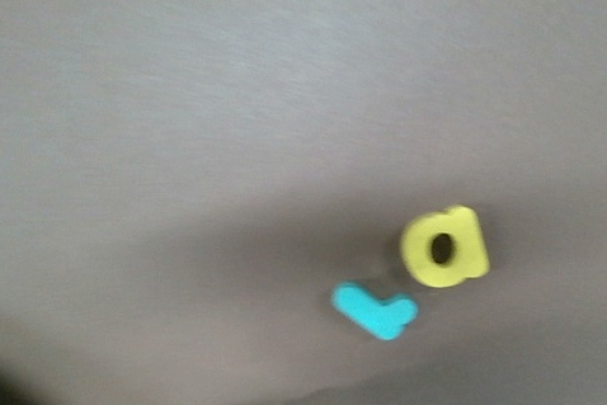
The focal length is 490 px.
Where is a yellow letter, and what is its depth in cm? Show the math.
Pixel: (469, 262)
Opposite edges: (404, 260), (482, 237)
Span in the image = sqrt((482 - 404)^2 + (260 - 237)^2) = 81 px
Real span: about 2.6 cm
Distance = focal length * real span / span in the image = 490 * 2.6 / 81 = 15.7 cm
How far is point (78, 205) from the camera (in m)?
0.16
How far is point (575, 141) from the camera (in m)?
0.16
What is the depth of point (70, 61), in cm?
15.2
